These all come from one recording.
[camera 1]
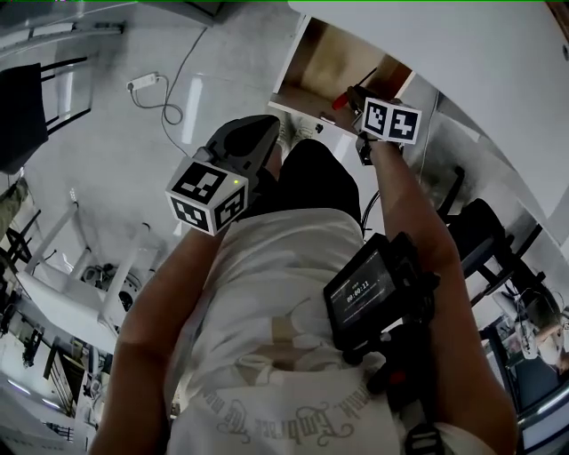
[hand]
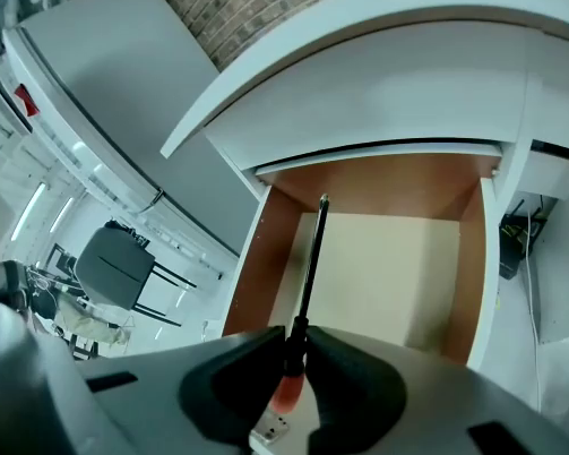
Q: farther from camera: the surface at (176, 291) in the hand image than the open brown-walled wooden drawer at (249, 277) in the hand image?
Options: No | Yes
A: Yes
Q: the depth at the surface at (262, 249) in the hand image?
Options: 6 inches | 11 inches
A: 11 inches
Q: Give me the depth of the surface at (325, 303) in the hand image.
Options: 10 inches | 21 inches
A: 10 inches
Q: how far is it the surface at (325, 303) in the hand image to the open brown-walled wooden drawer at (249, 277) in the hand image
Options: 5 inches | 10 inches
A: 5 inches
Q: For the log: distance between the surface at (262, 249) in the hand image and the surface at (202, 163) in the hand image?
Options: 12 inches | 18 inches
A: 18 inches
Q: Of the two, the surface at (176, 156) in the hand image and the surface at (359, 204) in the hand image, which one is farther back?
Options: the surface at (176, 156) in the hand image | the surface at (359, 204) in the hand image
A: the surface at (176, 156) in the hand image
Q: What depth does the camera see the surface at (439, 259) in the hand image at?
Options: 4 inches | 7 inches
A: 7 inches
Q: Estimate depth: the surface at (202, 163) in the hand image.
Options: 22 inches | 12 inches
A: 22 inches
